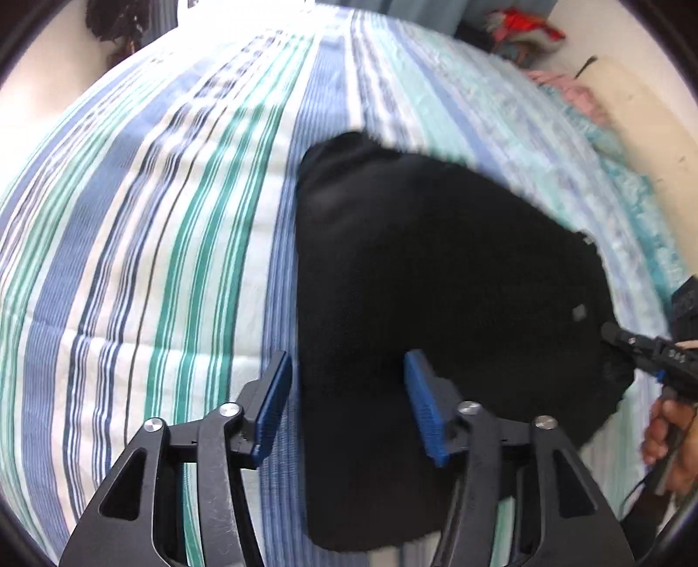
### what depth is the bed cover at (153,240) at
Approximately 15.4 centimetres.

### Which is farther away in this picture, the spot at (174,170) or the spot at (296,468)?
The spot at (174,170).

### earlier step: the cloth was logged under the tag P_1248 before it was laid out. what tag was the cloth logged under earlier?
it was logged under P_1248.

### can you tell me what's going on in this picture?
a black piece of cloth is lying on a striped surface with an open gripper in front of it, while a second gripper at the right side is at the cloth's edge.

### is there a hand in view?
yes, part of a hand shows at the right edge.

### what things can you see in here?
there's a black piece of cloth, a striped bed cover, a gripper with blue pads, another gripper at the right with a hand by it, and some blurry items in the back.

